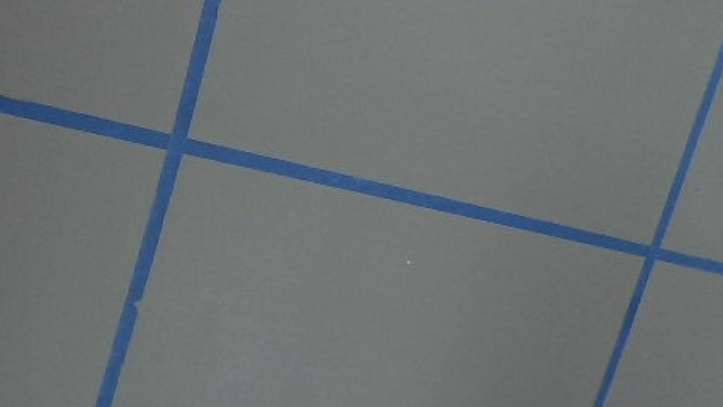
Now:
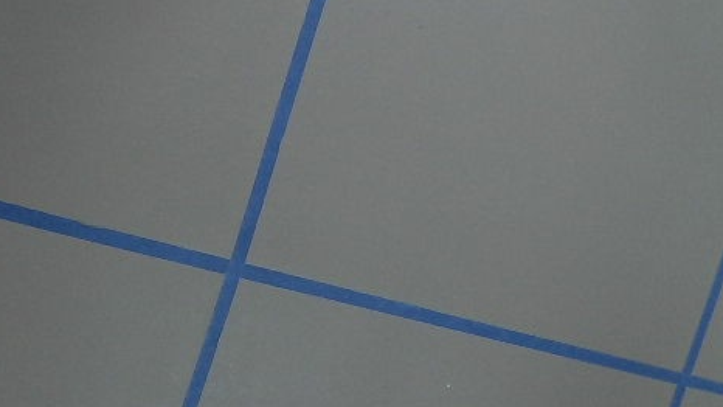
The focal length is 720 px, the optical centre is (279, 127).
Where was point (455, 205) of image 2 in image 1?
[410, 75]
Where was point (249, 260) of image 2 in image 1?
[191, 135]
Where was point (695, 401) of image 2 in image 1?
[664, 274]
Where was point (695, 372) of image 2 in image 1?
[664, 245]
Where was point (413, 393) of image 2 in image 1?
[372, 270]
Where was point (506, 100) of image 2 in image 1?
out of view
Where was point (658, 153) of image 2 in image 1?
[626, 17]
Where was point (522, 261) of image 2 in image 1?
[482, 133]
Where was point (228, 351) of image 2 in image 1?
[175, 230]
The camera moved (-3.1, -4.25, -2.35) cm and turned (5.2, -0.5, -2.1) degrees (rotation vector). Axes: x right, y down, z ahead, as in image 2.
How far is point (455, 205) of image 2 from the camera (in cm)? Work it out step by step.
Match in image 1: (410, 75)
Lens distortion: small
Without the rotation = (410, 75) rotated by (-5.2, 0.5, 2.1) degrees = (417, 145)
Shift in y = 145 − 205 = -60 px
Pixels from centre = 145 − 127 = 18 px
Depth = (focal length × move down − pixels from centre × move ahead) / shift = (720 × (-4.25) − 18 × (-2.35)) / (-60) = (-3060 − (-42.3)) / (-60) = -3017.7 / (-60) = 50.3 cm
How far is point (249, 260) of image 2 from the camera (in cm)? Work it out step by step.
Match in image 1: (191, 135)
Lens distortion: small
Without the rotation = (191, 135) rotated by (-5.2, 0.5, 2.1) degrees = (196, 197)
Shift in y = 197 − 260 = -63 px
Pixels from centre = 197 − 127 = 70 px
Depth = (focal length × move down − pixels from centre × move ahead) / shift = (720 × (-4.25) − 70 × (-2.35)) / (-63) = (-3060 − (-164.5)) / (-63) = -2895.5 / (-63) = 46.0 cm
